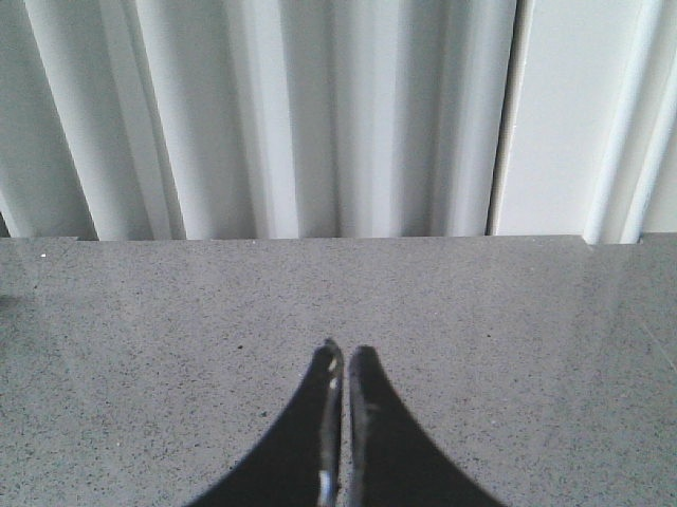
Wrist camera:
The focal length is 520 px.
Input: Between the point at (233, 162) and the point at (292, 155), how far is it?
[1] 17.7 cm [2] 8.3 cm
Output: 2
Input: Is the point at (158, 224) in front of the point at (475, 29), as seen from the camera?
[1] No [2] Yes
Output: 1
Input: How far is the point at (292, 155) beyond the point at (654, 336) as seen from the camera?
[1] 12.7 cm [2] 18.0 cm
Output: 1
Input: I need to know which of the point at (233, 162) and the point at (573, 353) is farther from the camera.
[1] the point at (233, 162) [2] the point at (573, 353)
Output: 1
